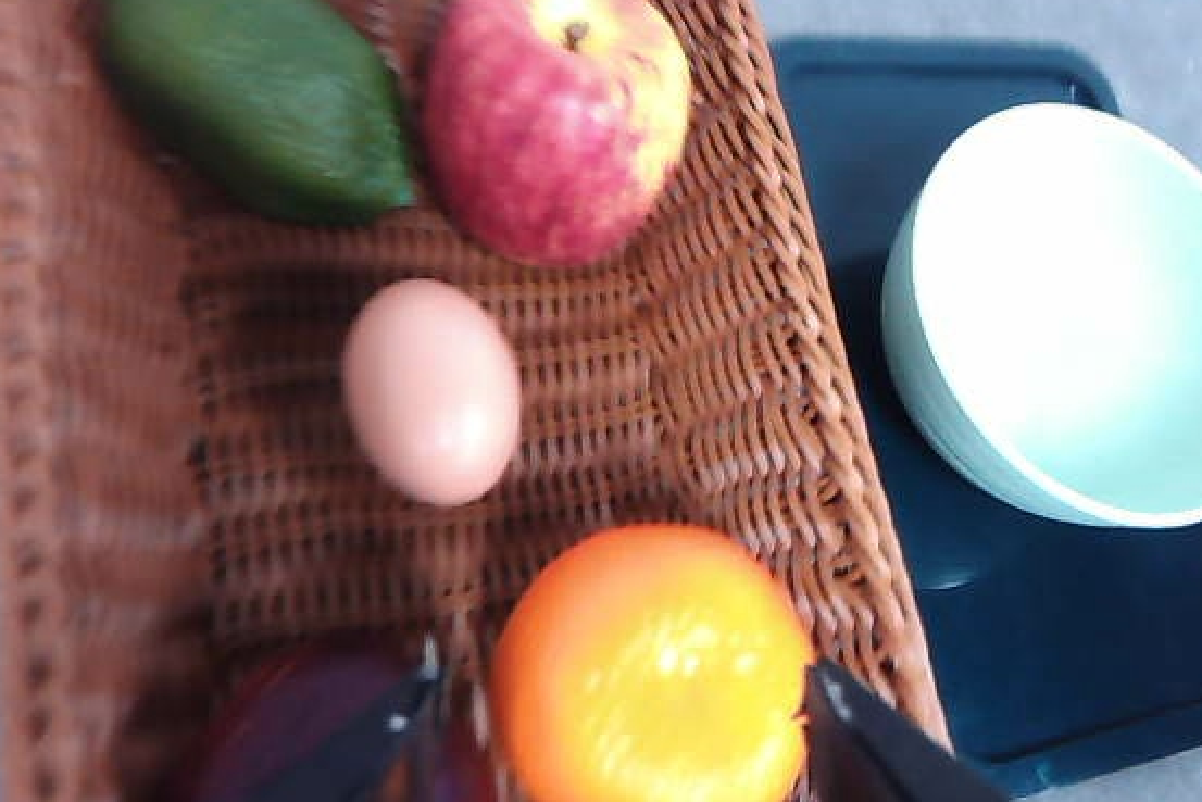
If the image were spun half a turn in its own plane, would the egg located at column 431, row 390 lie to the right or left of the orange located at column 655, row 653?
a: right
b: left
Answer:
a
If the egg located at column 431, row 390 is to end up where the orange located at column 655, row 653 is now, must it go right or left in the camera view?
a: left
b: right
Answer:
b
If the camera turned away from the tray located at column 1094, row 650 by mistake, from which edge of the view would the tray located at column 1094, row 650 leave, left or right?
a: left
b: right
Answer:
b
